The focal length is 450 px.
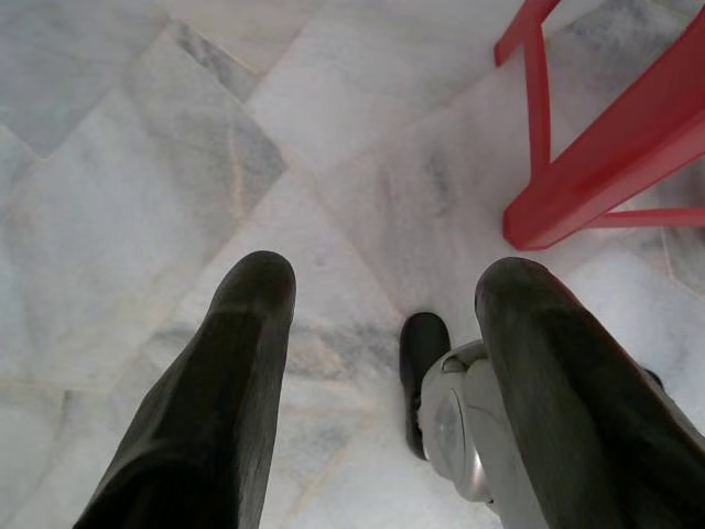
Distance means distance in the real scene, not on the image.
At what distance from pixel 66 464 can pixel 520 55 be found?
3.067 ft

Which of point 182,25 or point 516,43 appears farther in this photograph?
point 182,25

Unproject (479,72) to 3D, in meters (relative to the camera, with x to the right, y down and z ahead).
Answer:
(0.201, -0.307, 0.704)

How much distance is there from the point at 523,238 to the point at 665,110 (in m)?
0.295

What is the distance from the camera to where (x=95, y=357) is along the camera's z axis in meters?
0.686

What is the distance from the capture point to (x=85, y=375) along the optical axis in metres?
0.684

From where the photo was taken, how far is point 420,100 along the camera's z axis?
70.2 cm

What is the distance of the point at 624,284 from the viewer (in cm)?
64.4

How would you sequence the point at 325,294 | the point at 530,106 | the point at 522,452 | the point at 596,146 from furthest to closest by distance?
the point at 325,294, the point at 530,106, the point at 596,146, the point at 522,452

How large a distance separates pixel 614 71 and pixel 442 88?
0.270 metres

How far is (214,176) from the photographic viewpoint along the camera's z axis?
706 millimetres

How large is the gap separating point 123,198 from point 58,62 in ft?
0.968

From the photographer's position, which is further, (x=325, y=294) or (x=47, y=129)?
(x=47, y=129)

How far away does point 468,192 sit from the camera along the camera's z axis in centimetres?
67.5

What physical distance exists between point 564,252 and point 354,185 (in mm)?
328

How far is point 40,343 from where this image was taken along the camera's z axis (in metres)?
0.696

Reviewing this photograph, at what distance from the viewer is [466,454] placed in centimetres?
24.1

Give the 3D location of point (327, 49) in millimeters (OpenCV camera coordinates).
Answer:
(-41, -354, 726)

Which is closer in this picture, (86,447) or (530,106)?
(530,106)

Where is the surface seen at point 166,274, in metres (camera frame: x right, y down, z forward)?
(-0.288, 0.014, 0.692)

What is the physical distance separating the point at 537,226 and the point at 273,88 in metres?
0.459

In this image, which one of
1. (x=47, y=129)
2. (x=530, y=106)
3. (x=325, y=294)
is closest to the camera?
(x=530, y=106)

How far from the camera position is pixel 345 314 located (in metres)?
0.660
